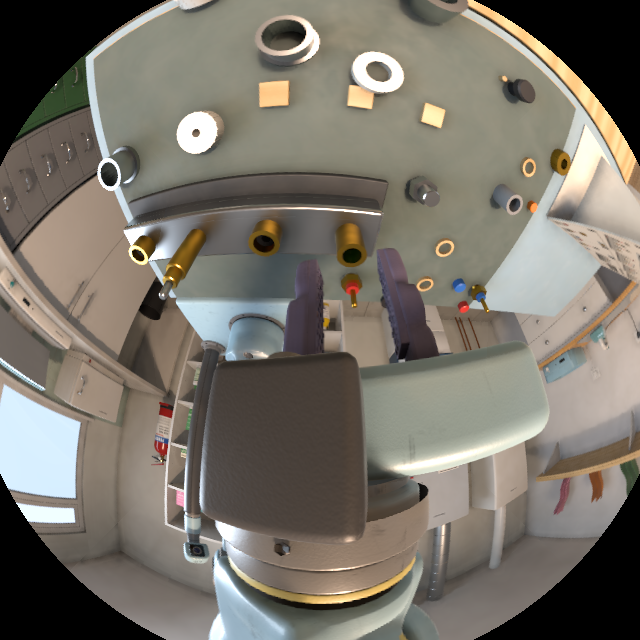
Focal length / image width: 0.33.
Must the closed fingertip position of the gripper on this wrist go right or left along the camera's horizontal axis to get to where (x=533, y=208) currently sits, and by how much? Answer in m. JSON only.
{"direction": "right", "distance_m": 0.293}

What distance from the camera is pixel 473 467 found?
3.633 feet

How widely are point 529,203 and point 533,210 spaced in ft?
0.039

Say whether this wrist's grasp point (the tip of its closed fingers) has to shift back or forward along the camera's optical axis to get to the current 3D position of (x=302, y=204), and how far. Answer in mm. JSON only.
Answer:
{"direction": "forward", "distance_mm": 59}

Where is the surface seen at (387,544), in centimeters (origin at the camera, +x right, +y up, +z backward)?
(1.4, -4.7, -2.5)

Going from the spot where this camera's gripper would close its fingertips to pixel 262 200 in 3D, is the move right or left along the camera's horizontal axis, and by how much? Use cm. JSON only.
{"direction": "left", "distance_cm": 5.6}

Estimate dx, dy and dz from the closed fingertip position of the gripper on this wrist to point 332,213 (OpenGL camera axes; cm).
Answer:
(1.1, 6.9, -6.4)

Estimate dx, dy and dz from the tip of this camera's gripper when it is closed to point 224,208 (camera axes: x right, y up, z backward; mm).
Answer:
(-92, 78, -55)

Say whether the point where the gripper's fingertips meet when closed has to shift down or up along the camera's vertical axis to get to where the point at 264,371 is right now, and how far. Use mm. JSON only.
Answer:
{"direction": "down", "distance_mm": 38}

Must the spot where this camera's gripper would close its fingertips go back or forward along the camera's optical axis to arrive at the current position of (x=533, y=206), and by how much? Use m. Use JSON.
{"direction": "forward", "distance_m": 0.040}

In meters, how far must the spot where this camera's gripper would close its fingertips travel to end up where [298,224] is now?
0.099

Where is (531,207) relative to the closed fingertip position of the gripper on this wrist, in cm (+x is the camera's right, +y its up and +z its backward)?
(28.8, 12.5, -4.3)

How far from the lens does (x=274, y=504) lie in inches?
0.97

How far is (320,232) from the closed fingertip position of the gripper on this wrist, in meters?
0.100

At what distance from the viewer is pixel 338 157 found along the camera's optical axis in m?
0.168

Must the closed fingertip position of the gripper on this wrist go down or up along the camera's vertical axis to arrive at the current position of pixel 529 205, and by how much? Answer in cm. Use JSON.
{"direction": "up", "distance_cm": 12.9}

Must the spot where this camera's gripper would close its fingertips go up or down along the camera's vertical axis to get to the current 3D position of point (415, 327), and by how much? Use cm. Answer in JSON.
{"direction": "down", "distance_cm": 3.1}

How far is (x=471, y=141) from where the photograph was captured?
127 millimetres
